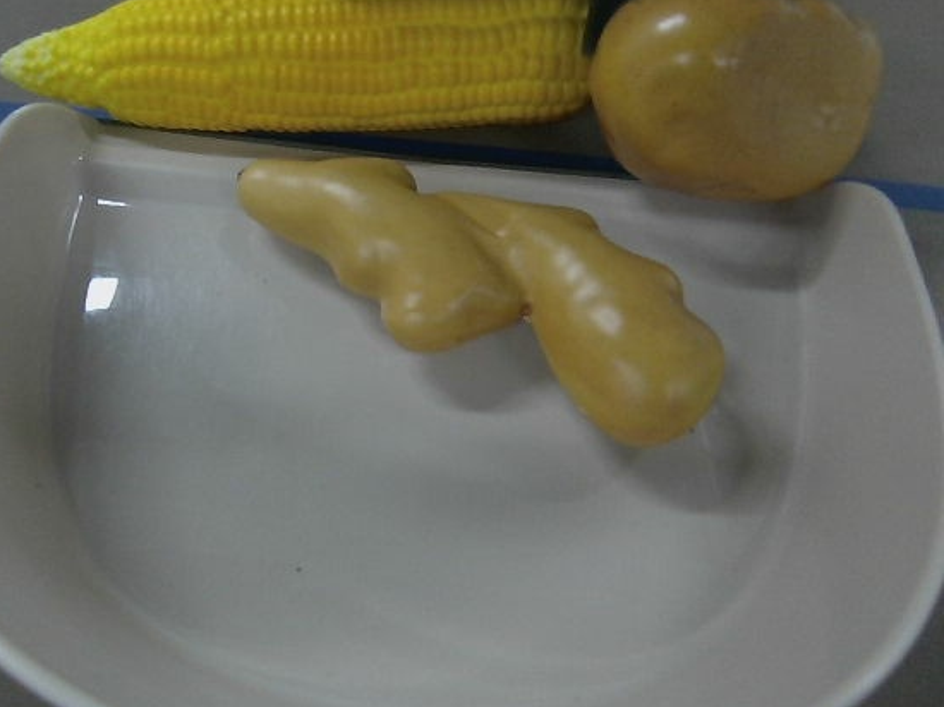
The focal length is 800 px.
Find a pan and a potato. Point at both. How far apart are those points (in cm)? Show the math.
Pan: pixel (363, 551), depth ≈ 19.1 cm
Potato: pixel (728, 79), depth ≈ 19.2 cm
Offset in the image plane ≈ 14.3 cm
Depth offset = 19.2 − 19.1 = 0.1 cm
Distance = √(offset in the image plane² + depth offset²) = √(14.3² + 0.1²) = 14.3 cm
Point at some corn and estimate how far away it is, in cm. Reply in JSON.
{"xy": [345, 47], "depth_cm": 22.5}
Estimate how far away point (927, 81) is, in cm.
27.8
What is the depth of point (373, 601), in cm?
18.6
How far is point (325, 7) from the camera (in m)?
0.224
